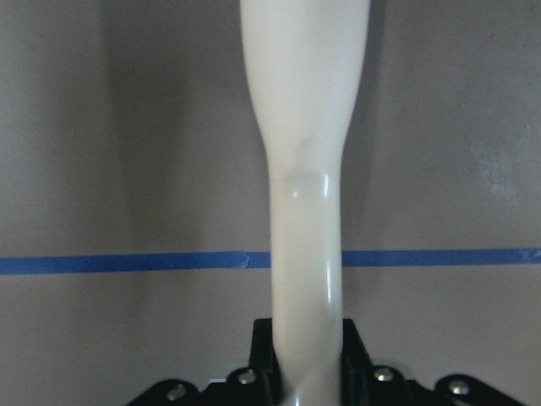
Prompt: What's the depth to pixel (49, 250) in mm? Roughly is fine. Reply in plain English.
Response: Roughly 198 millimeters.

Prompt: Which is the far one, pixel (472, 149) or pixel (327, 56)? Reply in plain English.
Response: Pixel (472, 149), it's more distant.

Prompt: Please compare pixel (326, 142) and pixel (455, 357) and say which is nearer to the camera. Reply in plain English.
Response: I'd say pixel (326, 142).

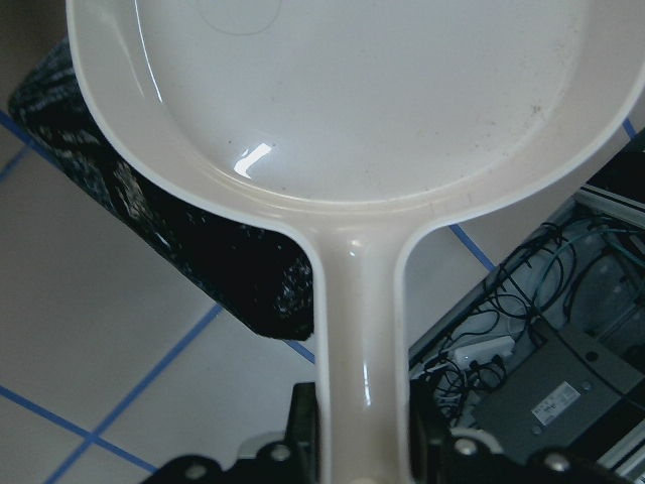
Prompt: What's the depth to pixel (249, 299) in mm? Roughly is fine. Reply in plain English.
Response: Roughly 342 millimeters.

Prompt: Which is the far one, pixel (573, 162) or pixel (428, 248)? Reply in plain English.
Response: Pixel (428, 248), it's more distant.

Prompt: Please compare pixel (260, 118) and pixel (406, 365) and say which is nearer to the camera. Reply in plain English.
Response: I'd say pixel (406, 365).

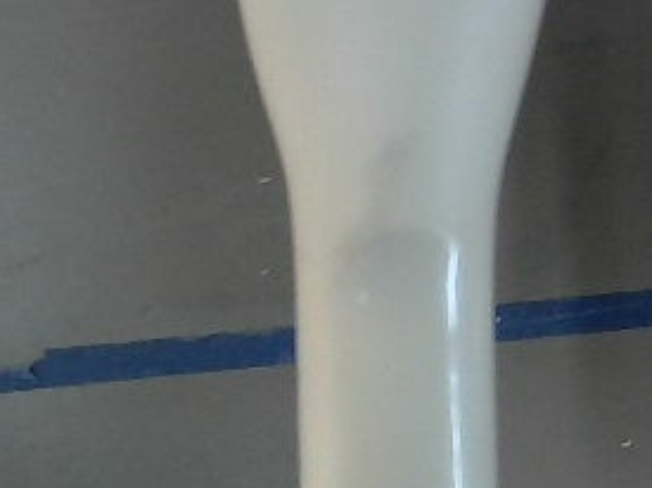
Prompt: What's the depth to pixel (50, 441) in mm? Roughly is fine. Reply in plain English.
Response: Roughly 286 millimeters.

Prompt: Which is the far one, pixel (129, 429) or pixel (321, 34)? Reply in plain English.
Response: Pixel (129, 429), it's more distant.

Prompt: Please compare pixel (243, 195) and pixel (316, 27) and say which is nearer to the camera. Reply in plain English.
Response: I'd say pixel (316, 27).

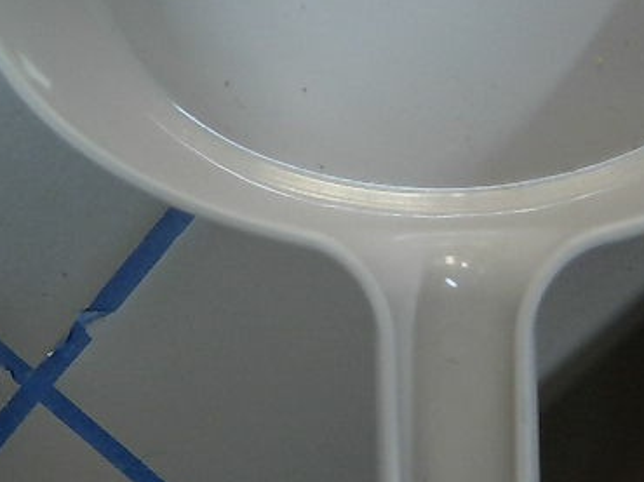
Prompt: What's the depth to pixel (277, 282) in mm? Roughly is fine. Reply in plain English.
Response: Roughly 310 millimeters.

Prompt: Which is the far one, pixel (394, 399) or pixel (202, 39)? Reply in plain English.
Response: Pixel (202, 39), it's more distant.

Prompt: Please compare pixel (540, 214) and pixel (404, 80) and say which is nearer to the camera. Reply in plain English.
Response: I'd say pixel (540, 214).

